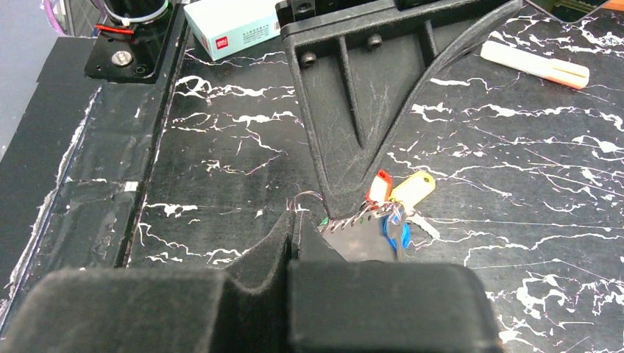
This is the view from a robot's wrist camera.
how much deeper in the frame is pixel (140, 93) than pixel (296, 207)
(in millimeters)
43 millimetres.

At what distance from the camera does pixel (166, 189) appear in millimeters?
272 millimetres.

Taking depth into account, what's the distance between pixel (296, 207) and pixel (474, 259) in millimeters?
155 millimetres.

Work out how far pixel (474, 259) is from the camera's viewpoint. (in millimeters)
264 millimetres.

